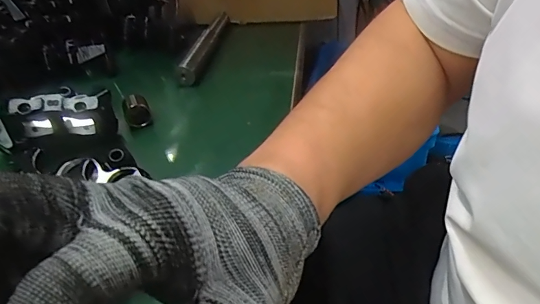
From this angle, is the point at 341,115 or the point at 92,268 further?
the point at 341,115

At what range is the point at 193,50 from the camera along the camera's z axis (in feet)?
1.594

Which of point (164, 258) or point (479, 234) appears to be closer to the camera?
point (164, 258)

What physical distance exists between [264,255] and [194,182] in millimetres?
41

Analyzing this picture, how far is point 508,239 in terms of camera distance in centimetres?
20.3

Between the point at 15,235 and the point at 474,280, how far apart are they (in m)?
0.239

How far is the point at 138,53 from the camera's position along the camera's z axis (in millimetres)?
546

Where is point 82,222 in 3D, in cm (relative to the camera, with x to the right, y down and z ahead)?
(-6.5, 2.4, 14.5)

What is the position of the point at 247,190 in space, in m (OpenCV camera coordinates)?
(-0.010, 0.017, 0.184)

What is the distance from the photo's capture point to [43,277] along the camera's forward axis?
0.398 ft

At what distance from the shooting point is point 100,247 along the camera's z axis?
0.433 ft

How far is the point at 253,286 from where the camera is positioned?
0.161 metres

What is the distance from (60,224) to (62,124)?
24.4cm

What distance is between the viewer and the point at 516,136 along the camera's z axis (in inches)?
7.41

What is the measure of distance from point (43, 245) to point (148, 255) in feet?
0.115

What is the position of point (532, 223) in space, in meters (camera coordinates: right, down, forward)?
(0.121, 0.033, 0.185)

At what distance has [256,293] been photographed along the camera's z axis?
16.1 centimetres

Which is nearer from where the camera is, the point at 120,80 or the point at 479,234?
the point at 479,234

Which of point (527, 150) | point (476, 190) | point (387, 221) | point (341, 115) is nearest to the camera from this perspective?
point (527, 150)

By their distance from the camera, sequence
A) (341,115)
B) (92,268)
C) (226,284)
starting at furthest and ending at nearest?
(341,115) → (226,284) → (92,268)

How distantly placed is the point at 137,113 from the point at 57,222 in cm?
27.0

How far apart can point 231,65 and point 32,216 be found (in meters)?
0.428

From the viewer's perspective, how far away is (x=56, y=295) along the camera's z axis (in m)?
0.119
